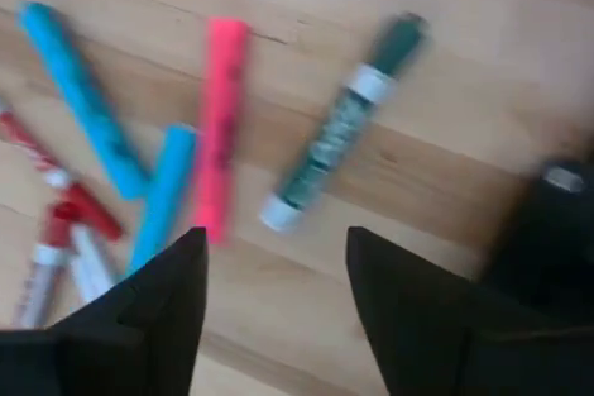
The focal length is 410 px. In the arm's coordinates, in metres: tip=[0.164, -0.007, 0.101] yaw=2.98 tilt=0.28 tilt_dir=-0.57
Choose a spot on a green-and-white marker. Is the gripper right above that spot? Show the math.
Green-and-white marker: pixel (345, 124)
Where the gripper would land: (311, 159)
Offset right in the image ≈ 0.016 m
Offset up in the image ≈ 0.018 m
Image right, in the arm's axes = (cos(yaw), sin(yaw)) = (cos(2.98), sin(2.98)) = (-0.987, 0.161)
Image up, in the arm's axes = (-sin(yaw), cos(yaw)) = (-0.161, -0.987)
Move = offset right × image right + offset up × image up = 0.016 × (-0.987, 0.161) + 0.018 × (-0.161, -0.987) = (-0.019, -0.015) m
New position = tip + move = (0.164, -0.007) + (-0.019, -0.015) = (0.145, -0.022) m
Distance to move = √((-0.019)² + (-0.015)²) = 0.024 m
Lined up (within 0.02 m)? 0.024 ≥ 0.02, so no
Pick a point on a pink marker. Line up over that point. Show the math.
Pink marker: pixel (216, 118)
Where the gripper would land: (311, 159)
Offset right in the image ≈ -0.050 m
Offset up in the image ≈ 0.018 m
Image right, in the arm's axes = (cos(yaw), sin(yaw)) = (cos(2.98), sin(2.98)) = (-0.987, 0.161)
Image up, in the arm's axes = (-sin(yaw), cos(yaw)) = (-0.161, -0.987)
Move = offset right × image right + offset up × image up = -0.050 × (-0.987, 0.161) + 0.018 × (-0.161, -0.987) = (0.046, -0.026) m
New position = tip + move = (0.164, -0.007) + (0.046, -0.026) = (0.210, -0.033) m
Distance to move = √(0.046² + (-0.026)²) = 0.053 m
Lined up already (within 0.02 m)? 0.053 ≥ 0.02, so no
